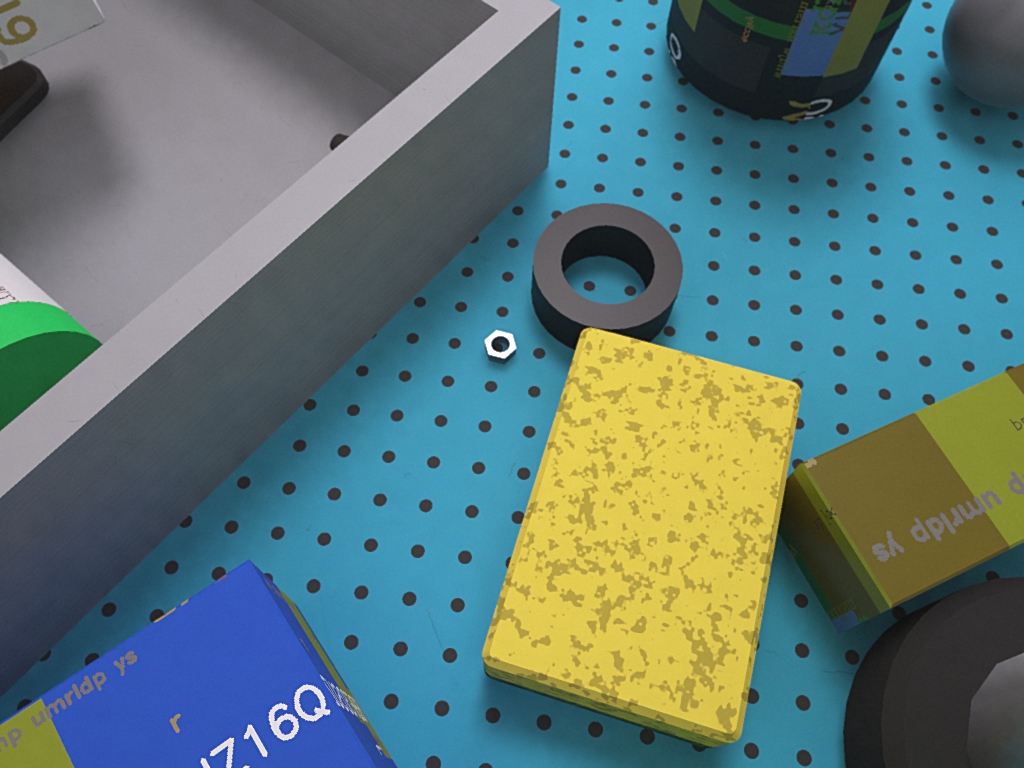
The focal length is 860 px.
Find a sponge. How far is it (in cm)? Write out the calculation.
Position in the image: (648, 540)
Endpoints: (530, 497), (769, 571)
Span in pixels = sqrt((769 - 530)^2 + (571 - 497)^2) = 250 px
Actual span ≈ 6.9 cm
Depth = focal length * actual span / span in pixels = 860 * 6.9 / 250 = 23.7 cm
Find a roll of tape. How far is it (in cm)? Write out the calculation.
Position in the image: (612, 241)
Endpoints: (532, 281), (682, 267)
Span in pixels = sqrt((682 - 532)^2 + (281 - 267)^2) = 151 px
Actual span ≈ 5.2 cm
Depth = focal length * actual span / span in pixels = 860 * 5.2 / 151 = 29.6 cm
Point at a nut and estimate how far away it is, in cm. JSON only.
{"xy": [500, 339], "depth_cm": 30.0}
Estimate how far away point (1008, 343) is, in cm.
30.5
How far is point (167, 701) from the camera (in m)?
0.20
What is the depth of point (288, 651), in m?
0.20
